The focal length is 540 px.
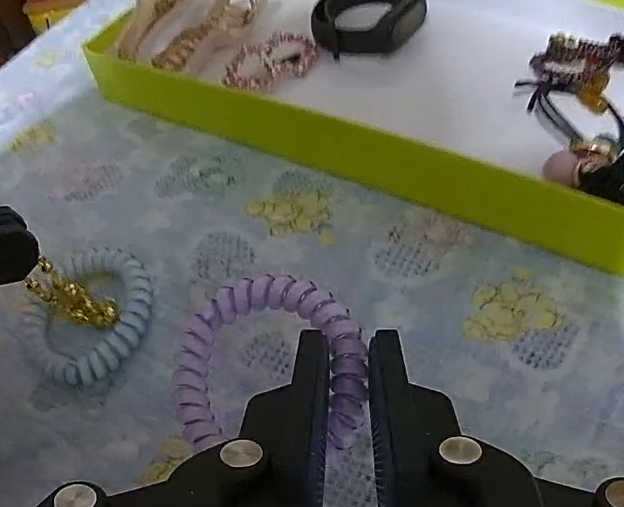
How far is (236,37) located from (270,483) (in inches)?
9.84

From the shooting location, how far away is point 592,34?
0.238m

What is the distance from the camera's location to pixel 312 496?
0.256 ft

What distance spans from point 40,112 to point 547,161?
0.265 m

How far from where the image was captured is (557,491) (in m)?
0.073

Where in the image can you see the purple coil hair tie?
(251,318)

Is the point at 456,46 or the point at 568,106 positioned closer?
the point at 568,106

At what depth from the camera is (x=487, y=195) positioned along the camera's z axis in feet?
0.563

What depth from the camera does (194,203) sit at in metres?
0.212

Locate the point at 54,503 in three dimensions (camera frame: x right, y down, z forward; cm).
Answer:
(-3.8, 3.8, 6.7)

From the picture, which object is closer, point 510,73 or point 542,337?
point 542,337

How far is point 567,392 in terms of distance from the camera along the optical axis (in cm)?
14.6

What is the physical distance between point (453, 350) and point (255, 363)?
6.2cm

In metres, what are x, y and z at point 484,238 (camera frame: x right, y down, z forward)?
(0.061, -0.005, 0.183)

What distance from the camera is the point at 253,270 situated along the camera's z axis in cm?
18.9

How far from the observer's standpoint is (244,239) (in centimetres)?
19.7

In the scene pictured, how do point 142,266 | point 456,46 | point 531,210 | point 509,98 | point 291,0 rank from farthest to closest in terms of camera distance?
point 291,0, point 456,46, point 509,98, point 142,266, point 531,210

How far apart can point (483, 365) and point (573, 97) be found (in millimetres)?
139
